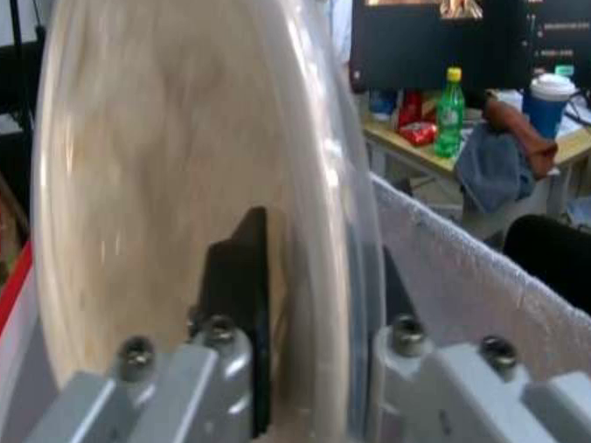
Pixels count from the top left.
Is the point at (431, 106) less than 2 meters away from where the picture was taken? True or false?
true
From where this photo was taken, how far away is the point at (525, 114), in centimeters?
Somewhere near 115.7 centimeters.
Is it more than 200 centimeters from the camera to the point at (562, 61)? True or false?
false
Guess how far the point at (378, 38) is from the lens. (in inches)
43.5 inches from the camera.
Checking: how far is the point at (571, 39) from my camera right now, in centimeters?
About 116.3 centimeters.
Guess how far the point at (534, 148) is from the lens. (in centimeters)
Roughly 102.8 centimeters.
